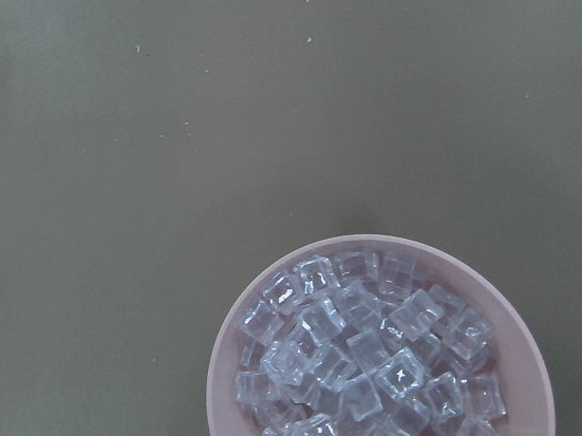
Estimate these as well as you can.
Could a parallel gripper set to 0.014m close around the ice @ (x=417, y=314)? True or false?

false

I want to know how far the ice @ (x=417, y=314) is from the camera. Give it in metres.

approx. 0.320m

